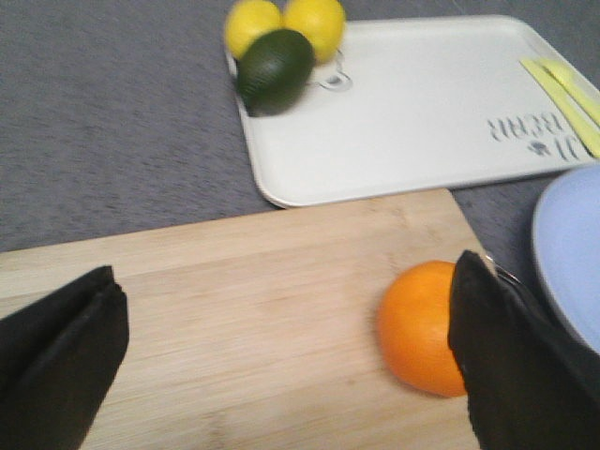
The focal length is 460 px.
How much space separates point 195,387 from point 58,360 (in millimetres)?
200

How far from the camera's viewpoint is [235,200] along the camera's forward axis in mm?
365

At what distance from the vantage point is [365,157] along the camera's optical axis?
1.350ft

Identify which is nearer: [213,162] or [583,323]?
[583,323]

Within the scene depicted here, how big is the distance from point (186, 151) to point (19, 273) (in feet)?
0.524

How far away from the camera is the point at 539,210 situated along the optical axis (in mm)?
346

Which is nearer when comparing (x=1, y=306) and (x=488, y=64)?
(x=1, y=306)

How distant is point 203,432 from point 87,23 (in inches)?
18.14

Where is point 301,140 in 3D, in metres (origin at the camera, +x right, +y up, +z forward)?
(0.001, 0.059, 0.420)

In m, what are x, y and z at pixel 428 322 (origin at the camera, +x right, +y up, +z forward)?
(0.069, -0.063, 0.248)

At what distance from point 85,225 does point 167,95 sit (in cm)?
16.6

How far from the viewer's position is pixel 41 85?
438 millimetres

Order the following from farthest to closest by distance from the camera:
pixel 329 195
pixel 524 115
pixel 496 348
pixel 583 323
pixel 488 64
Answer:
1. pixel 488 64
2. pixel 524 115
3. pixel 329 195
4. pixel 583 323
5. pixel 496 348

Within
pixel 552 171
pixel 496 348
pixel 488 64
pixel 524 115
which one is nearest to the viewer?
pixel 496 348

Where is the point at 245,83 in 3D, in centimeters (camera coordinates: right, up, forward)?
(-4.9, 10.7, 41.0)

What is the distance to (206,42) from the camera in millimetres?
512

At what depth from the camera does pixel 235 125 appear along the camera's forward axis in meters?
0.426

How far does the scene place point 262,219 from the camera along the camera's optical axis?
0.335 m

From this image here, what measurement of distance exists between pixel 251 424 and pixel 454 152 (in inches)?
11.66

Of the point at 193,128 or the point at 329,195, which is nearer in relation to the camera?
the point at 329,195

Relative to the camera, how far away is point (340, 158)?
1.337ft

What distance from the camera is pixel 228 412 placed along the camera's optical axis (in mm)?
251

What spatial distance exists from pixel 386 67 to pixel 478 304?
456 millimetres
